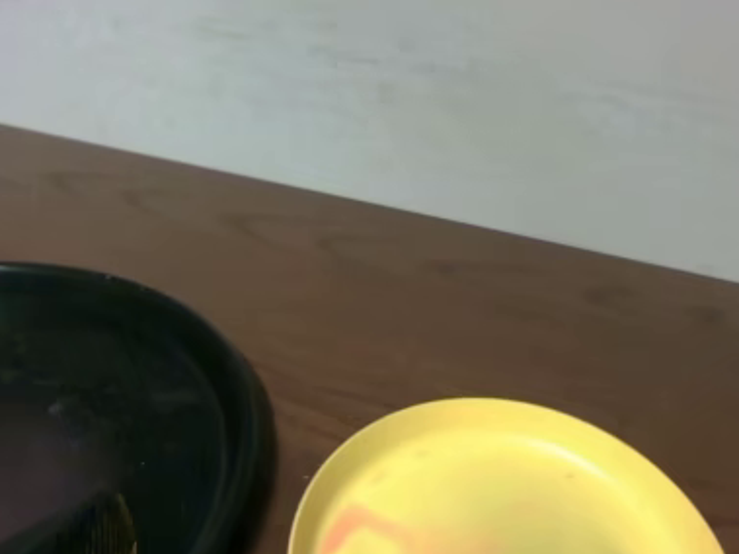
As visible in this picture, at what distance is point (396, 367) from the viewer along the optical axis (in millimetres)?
413

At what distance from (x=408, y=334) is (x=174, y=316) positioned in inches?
6.11

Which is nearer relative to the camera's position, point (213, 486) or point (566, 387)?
point (213, 486)

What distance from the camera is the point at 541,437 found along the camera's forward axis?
325mm

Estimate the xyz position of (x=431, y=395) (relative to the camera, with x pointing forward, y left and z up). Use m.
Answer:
(0.390, -0.039, -0.074)

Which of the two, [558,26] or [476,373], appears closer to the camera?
[476,373]

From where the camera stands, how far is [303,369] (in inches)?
15.87

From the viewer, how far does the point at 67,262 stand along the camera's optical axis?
0.496m

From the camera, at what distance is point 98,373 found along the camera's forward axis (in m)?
0.376

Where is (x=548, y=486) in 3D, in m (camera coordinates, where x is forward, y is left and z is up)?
(0.308, -0.090, -0.106)

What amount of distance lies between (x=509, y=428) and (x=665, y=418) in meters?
0.127

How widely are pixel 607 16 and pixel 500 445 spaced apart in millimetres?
375

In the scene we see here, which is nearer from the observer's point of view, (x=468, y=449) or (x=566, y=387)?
(x=468, y=449)

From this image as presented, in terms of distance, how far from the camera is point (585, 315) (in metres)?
0.492

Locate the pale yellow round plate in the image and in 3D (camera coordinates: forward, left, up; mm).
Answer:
(529, 492), at (306, -80, -108)

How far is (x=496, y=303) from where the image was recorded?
49.6 cm

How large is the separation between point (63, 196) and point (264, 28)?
24.0 centimetres

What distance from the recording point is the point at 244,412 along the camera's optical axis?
34.4cm
